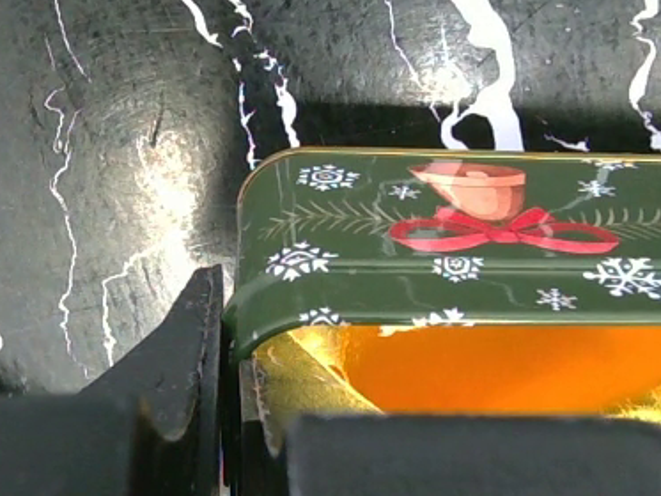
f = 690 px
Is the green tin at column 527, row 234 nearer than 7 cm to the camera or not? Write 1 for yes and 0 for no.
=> 0
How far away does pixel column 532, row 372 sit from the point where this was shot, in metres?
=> 0.149
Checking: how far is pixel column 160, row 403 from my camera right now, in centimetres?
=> 8.2
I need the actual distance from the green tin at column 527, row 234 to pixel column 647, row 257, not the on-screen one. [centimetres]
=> 1.8
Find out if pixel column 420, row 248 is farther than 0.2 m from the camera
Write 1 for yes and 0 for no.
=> 0
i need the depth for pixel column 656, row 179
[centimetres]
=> 13.4
